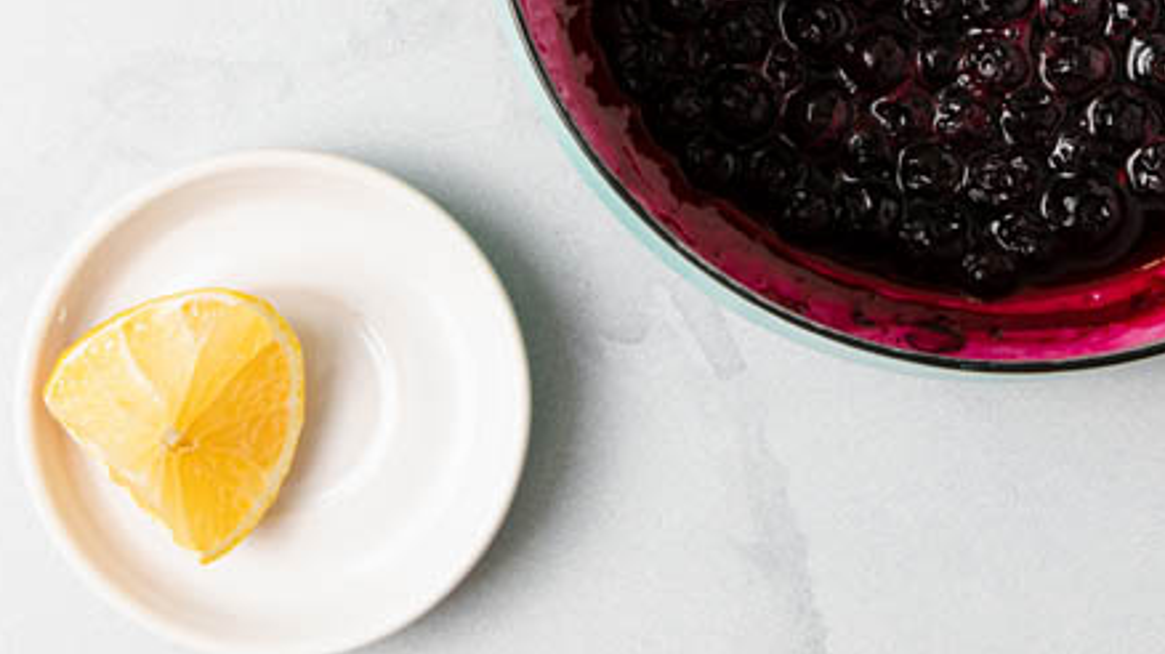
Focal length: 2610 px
The real width of the lemon wedge at (x=187, y=410) is roughly 41 millimetres.
The 3D distance between the lemon wedge at (x=187, y=410) and the small white plate at (x=363, y=418) comes to 39 millimetres.
